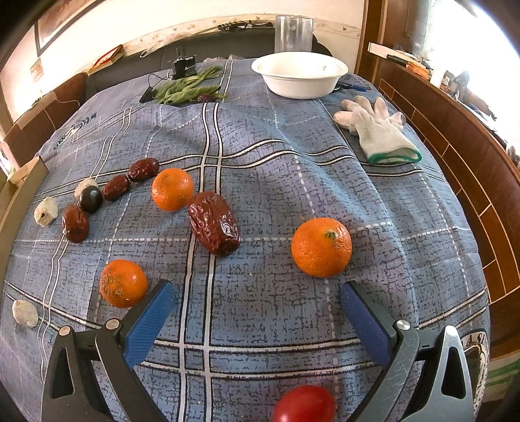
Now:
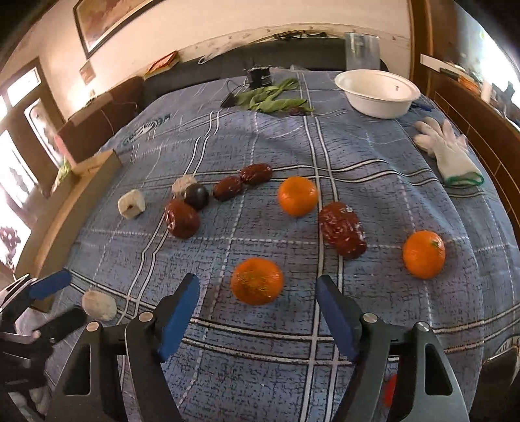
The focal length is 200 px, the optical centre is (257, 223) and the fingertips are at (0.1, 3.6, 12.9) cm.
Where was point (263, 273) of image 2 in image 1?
[119, 275]
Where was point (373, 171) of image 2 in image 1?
[266, 153]
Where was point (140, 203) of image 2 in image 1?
[52, 210]
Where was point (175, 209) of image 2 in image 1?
[67, 215]
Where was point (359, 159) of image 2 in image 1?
[252, 142]
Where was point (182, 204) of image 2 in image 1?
[76, 208]
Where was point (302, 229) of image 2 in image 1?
[176, 225]
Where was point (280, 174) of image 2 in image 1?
[167, 167]
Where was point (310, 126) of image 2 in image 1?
[207, 112]
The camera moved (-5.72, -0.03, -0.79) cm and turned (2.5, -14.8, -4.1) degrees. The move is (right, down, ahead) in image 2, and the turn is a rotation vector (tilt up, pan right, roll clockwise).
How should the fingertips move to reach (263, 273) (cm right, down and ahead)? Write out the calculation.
Match in image 1: (119, 275)
Lens distortion: too large to triangulate
Depth by eye ≈ 11.4 cm
Right of the camera = (x - centre x) · depth / focal length = (263 - 257) · 11.4 / 200 = 0.3 cm
Down from the camera = (y - centre y) · depth / focal length = (273 - 223) · 11.4 / 200 = 2.9 cm
From the fingertips = (right, down, depth) - fingertips = (0.3, 2.9, 11.4) - (0.1, 3.6, 12.9) = (0.2, -0.7, -1.5) cm
Would closing now pinch that exact spot? maybe
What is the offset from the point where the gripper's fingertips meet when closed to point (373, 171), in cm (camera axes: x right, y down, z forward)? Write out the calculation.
Match in image 1: (266, 153)
Lens distortion: too large to triangulate
Depth by eye ≈ 16.0 cm
Right of the camera ≈ 11.0 cm
Down from the camera ≈ -4.9 cm
From the fingertips = (right, down, depth) - fingertips = (11.0, -4.9, 16.0) - (0.1, 3.6, 12.9) = (10.9, -8.5, 3.1) cm
Would closing now pinch that exact spot? no
